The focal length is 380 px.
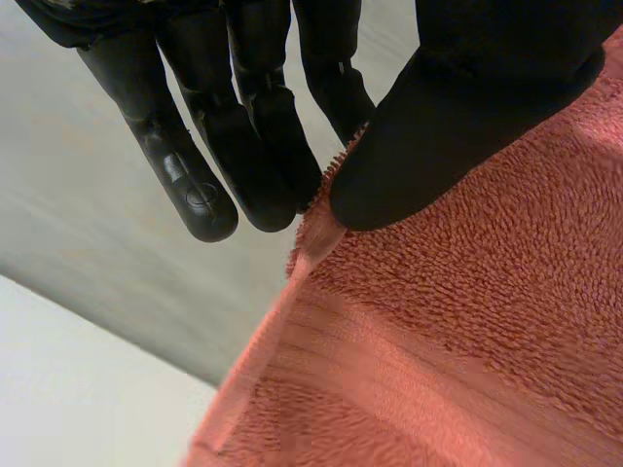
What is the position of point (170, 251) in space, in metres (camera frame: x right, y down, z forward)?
(-0.206, 0.021, 0.555)

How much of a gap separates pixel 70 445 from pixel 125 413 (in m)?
0.076

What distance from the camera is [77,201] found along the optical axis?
0.536m

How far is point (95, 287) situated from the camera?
0.551m

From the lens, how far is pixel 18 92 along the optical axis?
51.4 centimetres

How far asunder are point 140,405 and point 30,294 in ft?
0.723

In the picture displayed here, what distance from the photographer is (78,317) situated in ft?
1.771

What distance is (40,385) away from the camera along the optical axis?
0.496m

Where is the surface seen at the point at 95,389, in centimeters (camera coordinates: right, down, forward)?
(-28.8, 20.4, 50.3)

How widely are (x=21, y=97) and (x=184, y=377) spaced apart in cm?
44.8

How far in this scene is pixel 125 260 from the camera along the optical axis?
0.550 metres

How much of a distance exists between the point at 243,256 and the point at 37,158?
0.315 metres

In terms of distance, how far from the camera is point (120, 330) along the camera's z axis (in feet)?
1.839

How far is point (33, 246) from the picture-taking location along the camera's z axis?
1.762ft

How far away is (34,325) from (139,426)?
0.198 meters

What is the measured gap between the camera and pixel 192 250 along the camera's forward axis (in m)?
0.557

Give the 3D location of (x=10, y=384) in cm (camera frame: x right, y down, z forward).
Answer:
(-38.8, 19.0, 48.7)

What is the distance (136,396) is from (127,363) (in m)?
0.049
